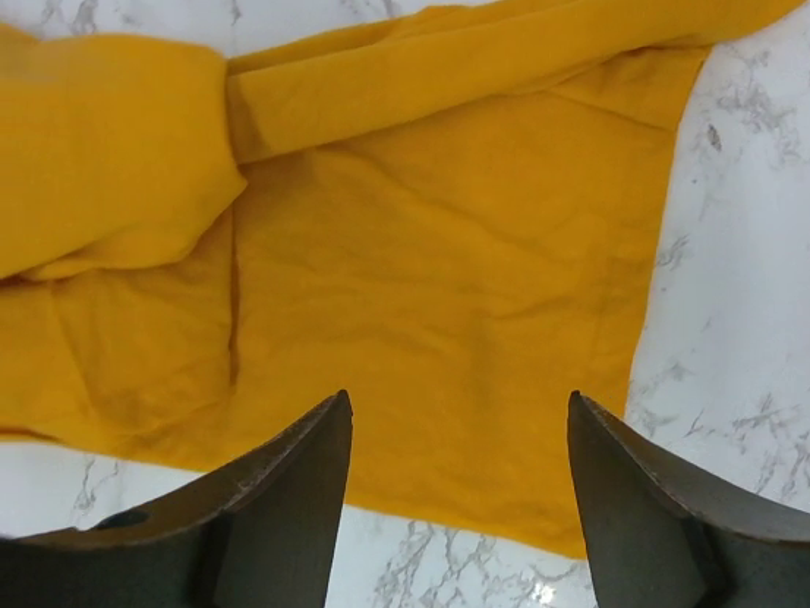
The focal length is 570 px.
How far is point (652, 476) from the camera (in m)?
0.09
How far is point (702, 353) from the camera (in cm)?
28.5
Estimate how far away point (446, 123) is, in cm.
28.0
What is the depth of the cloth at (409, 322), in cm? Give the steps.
Real span ~ 24.0 cm
Endpoints: (409, 18), (409, 516)
Apparent span = 516 - 18 = 498 px
Depth = focal length * real span / apparent span = 570 * 24.0 / 498 = 27.5 cm
